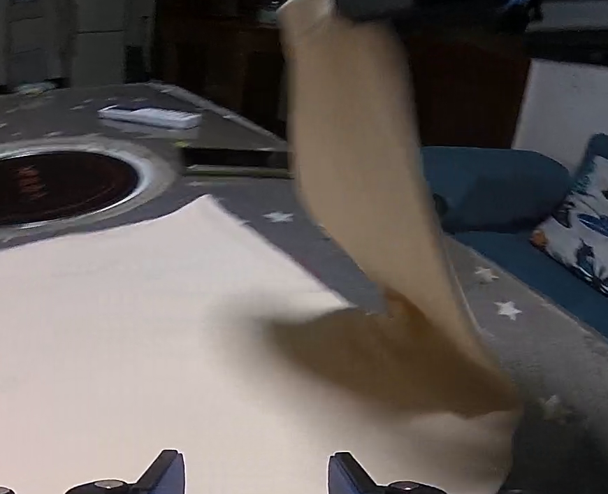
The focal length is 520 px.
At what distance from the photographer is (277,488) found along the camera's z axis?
194mm

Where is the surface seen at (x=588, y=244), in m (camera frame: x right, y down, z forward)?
(0.807, -0.038, 1.319)

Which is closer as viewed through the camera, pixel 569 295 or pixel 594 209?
pixel 569 295

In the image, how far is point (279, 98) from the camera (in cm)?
330.1

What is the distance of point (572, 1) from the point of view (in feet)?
0.539

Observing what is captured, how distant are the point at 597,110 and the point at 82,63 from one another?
13.079 ft

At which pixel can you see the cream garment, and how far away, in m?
[87,349], 0.254 m

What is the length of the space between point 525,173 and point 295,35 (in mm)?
1407

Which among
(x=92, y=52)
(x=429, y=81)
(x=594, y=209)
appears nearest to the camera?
(x=594, y=209)

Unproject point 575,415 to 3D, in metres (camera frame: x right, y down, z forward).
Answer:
(0.169, 0.095, 0.274)

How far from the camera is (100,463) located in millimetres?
188

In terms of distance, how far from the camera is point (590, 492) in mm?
218

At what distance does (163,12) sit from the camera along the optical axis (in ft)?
14.566

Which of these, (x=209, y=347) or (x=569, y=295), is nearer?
(x=209, y=347)

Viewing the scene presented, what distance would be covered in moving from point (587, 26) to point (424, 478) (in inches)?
8.05

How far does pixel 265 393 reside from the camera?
24.5 cm

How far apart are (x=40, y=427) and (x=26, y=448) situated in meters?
0.014

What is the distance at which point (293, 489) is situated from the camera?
19.5 cm

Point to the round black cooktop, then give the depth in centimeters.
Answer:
(31, 189), 47.7 centimeters
